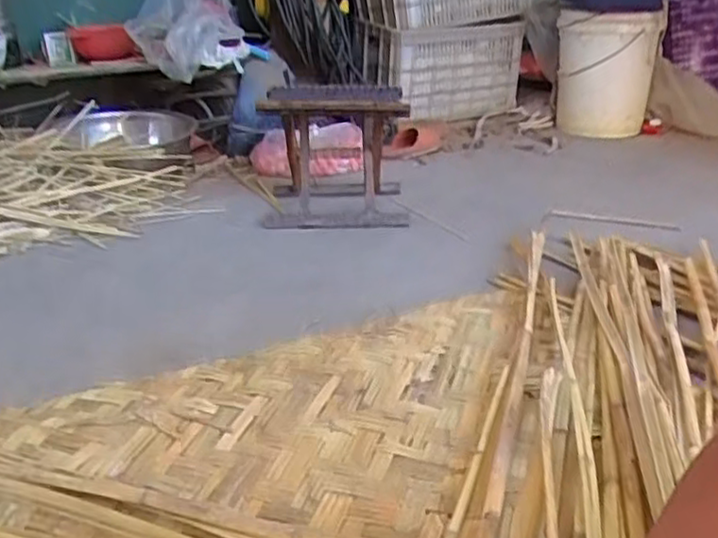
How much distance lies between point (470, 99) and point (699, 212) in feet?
2.51

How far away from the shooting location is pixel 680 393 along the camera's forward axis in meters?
0.82

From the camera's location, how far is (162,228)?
1.43 m

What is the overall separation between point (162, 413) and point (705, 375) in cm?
63.8

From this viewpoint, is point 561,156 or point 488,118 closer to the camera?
point 561,156

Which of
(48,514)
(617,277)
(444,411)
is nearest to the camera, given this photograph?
(48,514)

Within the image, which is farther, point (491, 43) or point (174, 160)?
point (491, 43)

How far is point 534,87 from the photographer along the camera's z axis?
78.41 inches

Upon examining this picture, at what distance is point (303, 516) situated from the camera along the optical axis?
0.66 metres

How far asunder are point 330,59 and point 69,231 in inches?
33.13

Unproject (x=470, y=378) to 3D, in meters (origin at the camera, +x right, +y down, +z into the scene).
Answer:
(0.138, 0.136, 0.881)

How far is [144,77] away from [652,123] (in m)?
1.32

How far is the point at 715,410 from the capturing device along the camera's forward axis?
31.12 inches

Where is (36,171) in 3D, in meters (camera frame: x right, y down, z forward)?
(-0.656, -0.199, 1.452)

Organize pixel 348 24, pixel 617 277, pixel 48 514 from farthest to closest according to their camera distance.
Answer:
pixel 348 24
pixel 617 277
pixel 48 514

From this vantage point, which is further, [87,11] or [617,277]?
[87,11]

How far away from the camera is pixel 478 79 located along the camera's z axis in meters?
1.92

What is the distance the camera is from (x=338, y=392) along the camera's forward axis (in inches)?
33.24

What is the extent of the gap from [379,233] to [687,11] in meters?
1.08

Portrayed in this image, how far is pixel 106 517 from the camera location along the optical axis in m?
0.63

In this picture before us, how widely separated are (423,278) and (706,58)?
110.5 centimetres

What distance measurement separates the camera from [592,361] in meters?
0.88

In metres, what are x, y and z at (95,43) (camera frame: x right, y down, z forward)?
(-0.661, -0.566, 1.792)
